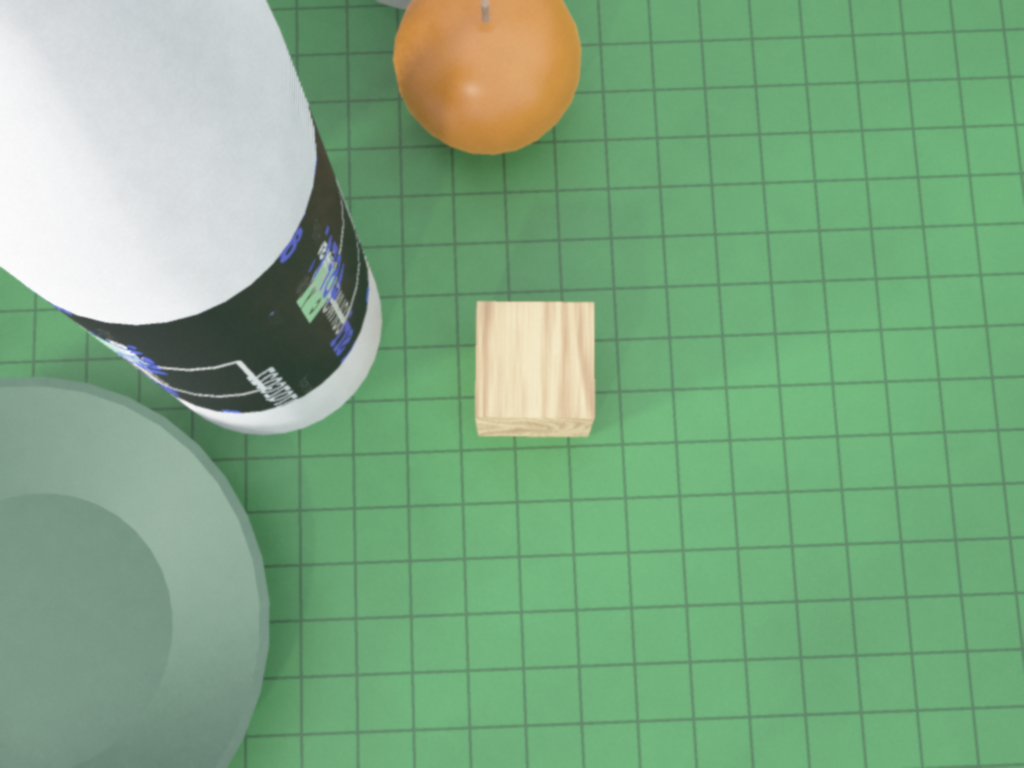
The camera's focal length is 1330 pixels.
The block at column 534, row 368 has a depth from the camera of 0.404 meters.
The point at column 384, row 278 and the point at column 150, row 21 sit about 0.226 meters from each other.
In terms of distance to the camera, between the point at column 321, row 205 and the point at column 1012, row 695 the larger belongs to the point at column 1012, row 695.
